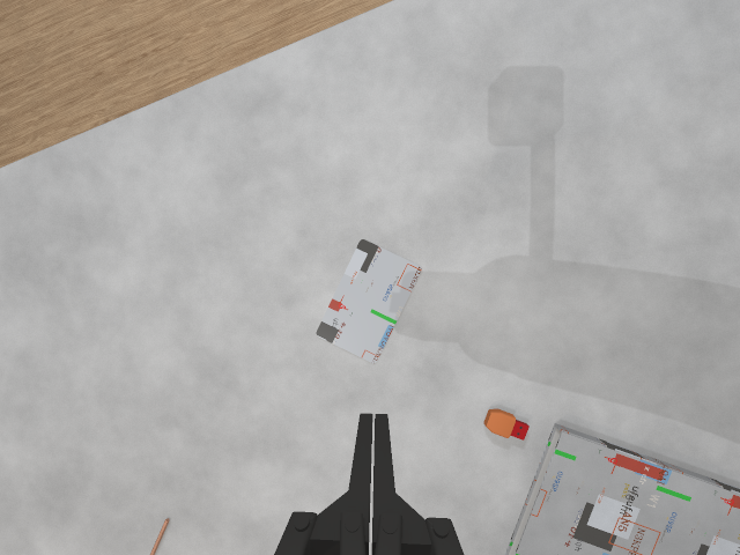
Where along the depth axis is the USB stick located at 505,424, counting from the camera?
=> Seen from the camera, the USB stick located at 505,424 lies at a depth of 23.6 centimetres.
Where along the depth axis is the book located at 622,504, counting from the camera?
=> Seen from the camera, the book located at 622,504 lies at a depth of 23.1 centimetres.
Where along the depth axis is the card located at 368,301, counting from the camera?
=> Seen from the camera, the card located at 368,301 lies at a depth of 24.7 centimetres.
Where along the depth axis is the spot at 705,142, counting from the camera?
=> Seen from the camera, the spot at 705,142 lies at a depth of 23.0 centimetres.
